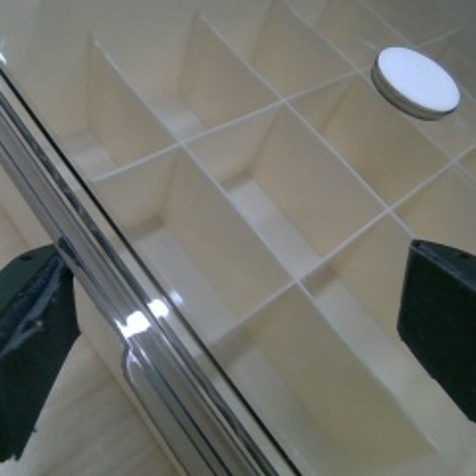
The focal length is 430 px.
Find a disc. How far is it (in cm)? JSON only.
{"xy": [417, 82], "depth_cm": 16.2}
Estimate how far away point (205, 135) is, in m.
0.163
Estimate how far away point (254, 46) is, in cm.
24.5
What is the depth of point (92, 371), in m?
0.156
